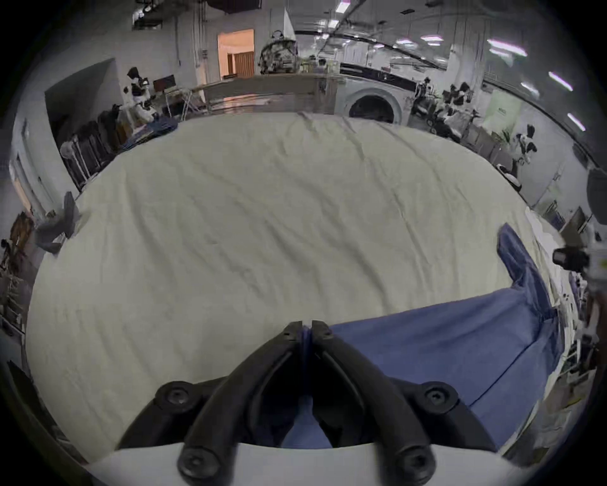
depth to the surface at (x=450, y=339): 14 centimetres
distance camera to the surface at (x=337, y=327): 15 centimetres
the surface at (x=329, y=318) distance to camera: 16 centimetres
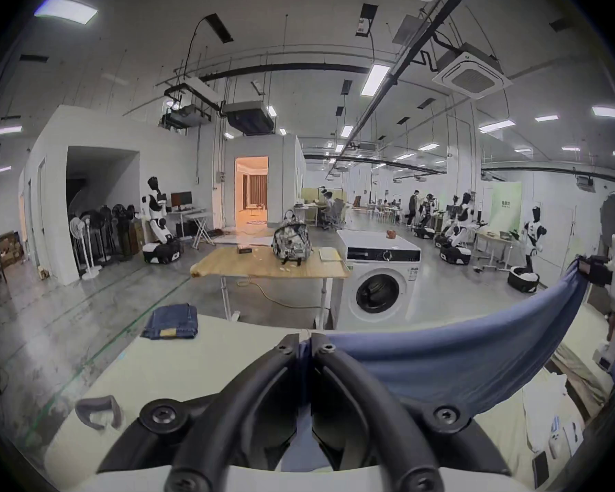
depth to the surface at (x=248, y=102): 389 centimetres
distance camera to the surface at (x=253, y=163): 607 centimetres
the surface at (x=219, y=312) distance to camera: 179 centimetres
